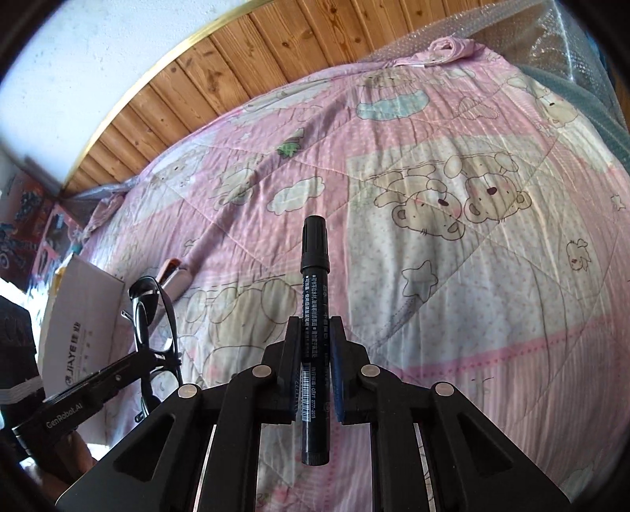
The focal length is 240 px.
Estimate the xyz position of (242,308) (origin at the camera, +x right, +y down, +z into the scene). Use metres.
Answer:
(-0.064, 0.045, 0.215)

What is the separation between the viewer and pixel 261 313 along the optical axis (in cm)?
20.5

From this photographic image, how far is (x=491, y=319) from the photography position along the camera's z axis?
5.12 inches

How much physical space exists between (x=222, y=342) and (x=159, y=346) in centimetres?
11.0

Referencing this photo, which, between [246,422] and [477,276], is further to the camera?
[477,276]

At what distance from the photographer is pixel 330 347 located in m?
0.11

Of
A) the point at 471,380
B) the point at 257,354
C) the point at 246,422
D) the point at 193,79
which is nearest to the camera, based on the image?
the point at 246,422

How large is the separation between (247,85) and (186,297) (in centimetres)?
45.0

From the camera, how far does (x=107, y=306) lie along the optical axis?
0.979 feet

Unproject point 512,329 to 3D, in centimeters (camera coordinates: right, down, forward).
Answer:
(13.8, 4.7, 12.0)

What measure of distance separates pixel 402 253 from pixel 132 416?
376 mm

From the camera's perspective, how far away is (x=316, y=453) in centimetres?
8.7

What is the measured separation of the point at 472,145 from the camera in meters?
0.20

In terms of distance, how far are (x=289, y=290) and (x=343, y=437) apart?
12.7 centimetres

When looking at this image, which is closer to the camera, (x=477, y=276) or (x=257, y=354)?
(x=477, y=276)

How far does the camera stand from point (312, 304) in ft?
0.39

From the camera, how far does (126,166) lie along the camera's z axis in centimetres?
55.2

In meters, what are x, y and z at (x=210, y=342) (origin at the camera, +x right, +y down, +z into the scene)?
(-0.099, 0.080, 0.213)

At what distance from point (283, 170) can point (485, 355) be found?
28.5cm

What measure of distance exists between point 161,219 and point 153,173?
0.28 meters

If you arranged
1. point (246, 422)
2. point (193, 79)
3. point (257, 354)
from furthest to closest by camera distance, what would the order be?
point (193, 79) > point (257, 354) > point (246, 422)

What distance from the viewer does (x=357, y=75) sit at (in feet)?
1.18

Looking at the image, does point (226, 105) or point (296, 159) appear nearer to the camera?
point (296, 159)
